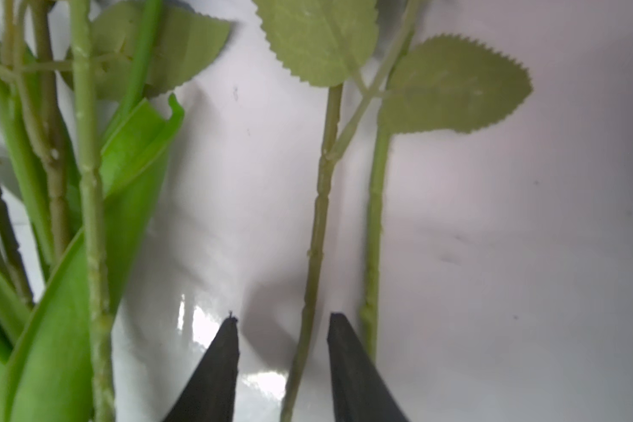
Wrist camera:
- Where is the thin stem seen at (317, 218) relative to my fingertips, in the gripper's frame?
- Right 1.2 centimeters, then up 3.2 centimeters, then forward 2.0 centimeters.
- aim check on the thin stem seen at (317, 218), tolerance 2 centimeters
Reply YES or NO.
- NO.
